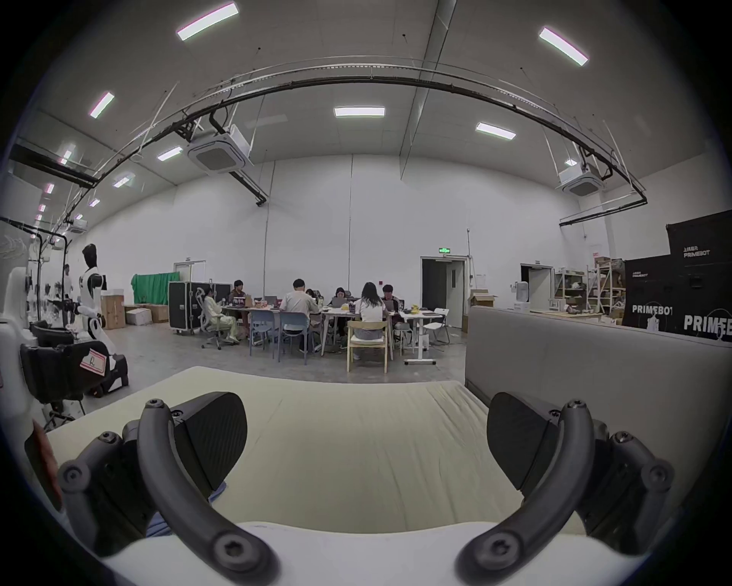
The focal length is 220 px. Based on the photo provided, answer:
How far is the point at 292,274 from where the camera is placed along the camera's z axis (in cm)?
592.9

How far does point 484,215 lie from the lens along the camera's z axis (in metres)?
6.065

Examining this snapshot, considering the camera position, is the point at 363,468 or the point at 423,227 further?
the point at 423,227

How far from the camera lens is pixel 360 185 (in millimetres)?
5969

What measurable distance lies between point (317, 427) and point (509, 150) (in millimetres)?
7889

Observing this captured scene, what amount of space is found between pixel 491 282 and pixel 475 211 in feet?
7.500

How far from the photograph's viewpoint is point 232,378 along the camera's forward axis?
1.222 m

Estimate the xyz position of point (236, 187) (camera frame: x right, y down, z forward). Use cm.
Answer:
(-432.3, -353.0, 588.0)

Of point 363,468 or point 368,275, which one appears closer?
point 363,468

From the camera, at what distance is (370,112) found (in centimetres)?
396.6

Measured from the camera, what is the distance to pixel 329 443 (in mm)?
712

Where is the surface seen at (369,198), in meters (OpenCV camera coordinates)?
(0.091, -2.776, 5.975)

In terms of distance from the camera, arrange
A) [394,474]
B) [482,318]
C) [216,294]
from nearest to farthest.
[394,474] → [482,318] → [216,294]

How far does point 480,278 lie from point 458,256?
0.969 metres

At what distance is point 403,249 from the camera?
6001 mm

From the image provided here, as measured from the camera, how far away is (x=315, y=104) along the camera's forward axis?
3667mm

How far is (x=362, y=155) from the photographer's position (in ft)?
19.583

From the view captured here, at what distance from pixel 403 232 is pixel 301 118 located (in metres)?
4.194

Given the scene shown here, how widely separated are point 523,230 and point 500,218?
108.2 cm

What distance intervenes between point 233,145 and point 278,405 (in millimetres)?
3554

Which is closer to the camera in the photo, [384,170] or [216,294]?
[216,294]

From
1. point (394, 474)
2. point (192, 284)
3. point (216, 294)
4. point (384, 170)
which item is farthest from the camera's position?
point (384, 170)

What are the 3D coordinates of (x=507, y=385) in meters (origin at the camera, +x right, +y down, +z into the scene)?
(0.645, 0.422, 0.799)
